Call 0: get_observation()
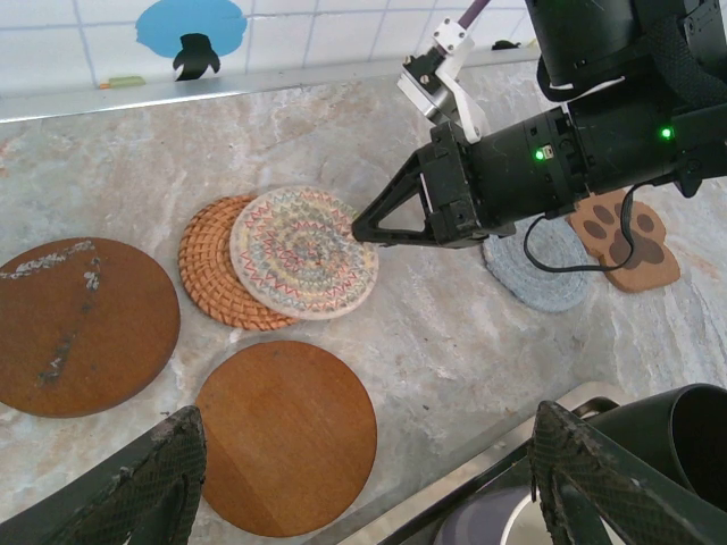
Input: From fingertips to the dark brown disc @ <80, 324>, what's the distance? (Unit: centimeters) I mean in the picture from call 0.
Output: about 22.8 centimetres
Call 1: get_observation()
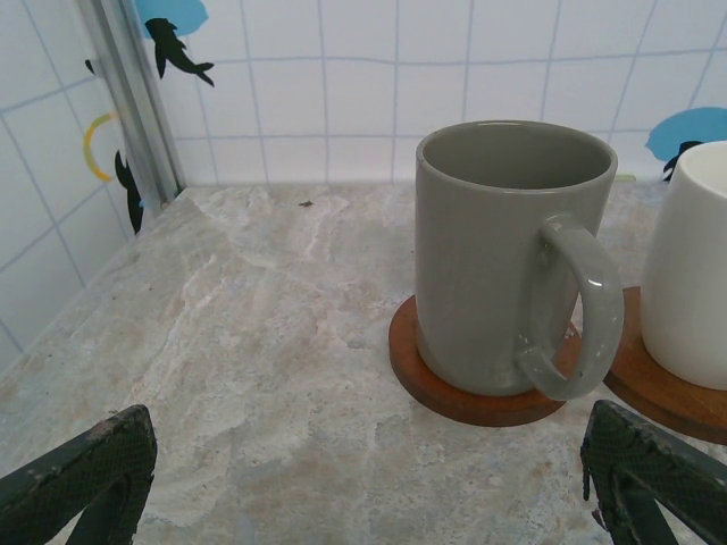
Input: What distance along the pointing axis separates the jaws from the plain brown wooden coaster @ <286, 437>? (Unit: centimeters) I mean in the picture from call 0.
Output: about 11.4 centimetres
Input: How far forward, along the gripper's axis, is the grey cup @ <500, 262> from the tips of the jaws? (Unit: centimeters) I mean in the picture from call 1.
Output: about 8.6 centimetres
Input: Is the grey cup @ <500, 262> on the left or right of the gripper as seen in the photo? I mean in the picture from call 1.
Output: right
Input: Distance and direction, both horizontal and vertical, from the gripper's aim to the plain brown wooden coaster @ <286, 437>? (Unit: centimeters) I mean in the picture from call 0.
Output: 4.5 centimetres to the left, 12.8 centimetres down
